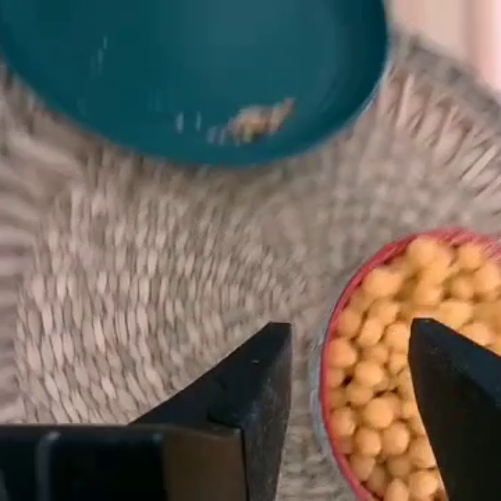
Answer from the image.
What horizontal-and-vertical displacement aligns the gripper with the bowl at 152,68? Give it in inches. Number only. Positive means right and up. [-3.7, +2.5]
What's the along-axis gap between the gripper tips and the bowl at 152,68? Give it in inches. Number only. 5.9
